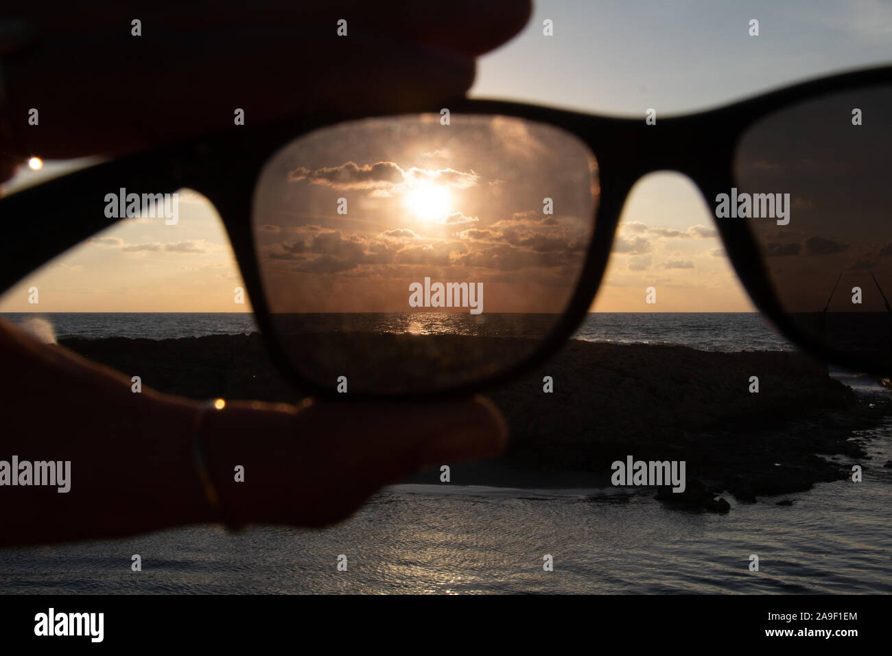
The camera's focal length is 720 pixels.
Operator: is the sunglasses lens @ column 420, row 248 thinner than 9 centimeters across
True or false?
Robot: true
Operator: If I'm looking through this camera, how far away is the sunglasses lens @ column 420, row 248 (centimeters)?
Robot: 11
